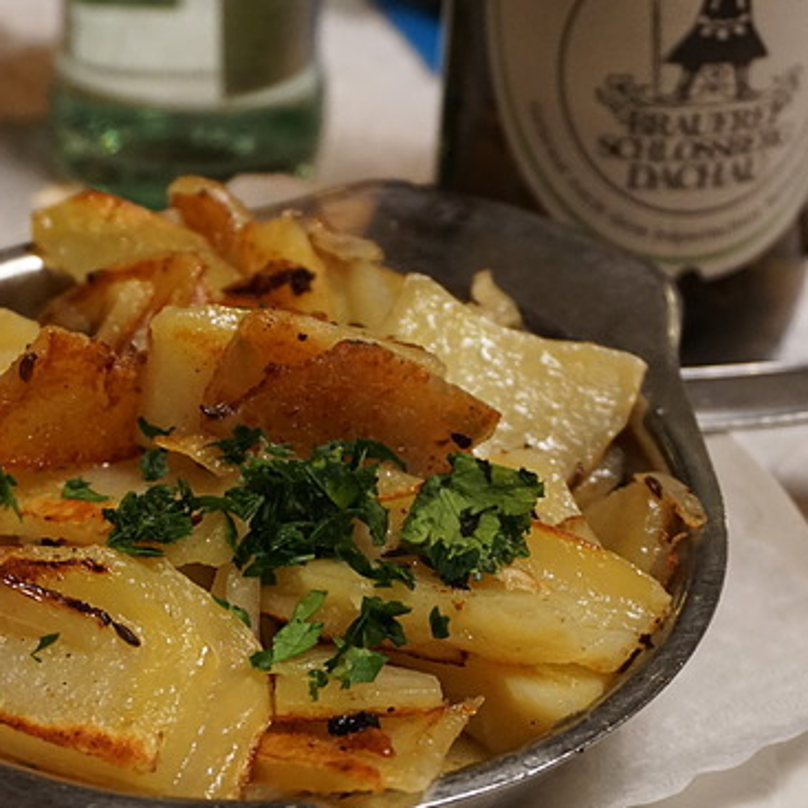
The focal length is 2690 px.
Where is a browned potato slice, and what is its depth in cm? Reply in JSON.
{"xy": [503, 606], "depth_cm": 35.1}
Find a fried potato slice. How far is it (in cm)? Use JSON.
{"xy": [82, 670], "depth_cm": 33.9}
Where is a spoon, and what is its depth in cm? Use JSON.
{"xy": [703, 388], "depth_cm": 44.0}
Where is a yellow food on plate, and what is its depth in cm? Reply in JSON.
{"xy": [249, 516], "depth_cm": 36.1}
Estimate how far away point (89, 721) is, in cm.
33.4
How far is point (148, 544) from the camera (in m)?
0.36
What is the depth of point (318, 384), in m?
0.37
